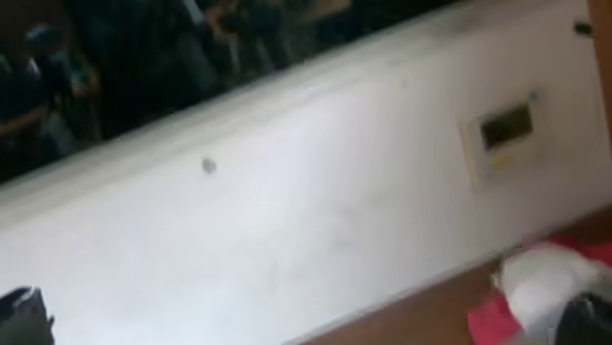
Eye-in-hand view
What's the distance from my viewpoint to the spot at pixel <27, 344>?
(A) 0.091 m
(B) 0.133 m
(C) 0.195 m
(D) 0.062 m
A
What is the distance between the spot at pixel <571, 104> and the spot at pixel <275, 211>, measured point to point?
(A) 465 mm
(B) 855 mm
A
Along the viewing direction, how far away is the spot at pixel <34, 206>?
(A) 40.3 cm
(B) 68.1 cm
B
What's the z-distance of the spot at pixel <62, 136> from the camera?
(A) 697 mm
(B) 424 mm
A
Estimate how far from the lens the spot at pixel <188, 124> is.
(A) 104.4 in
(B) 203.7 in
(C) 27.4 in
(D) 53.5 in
C
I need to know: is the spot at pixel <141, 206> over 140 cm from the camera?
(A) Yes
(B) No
B
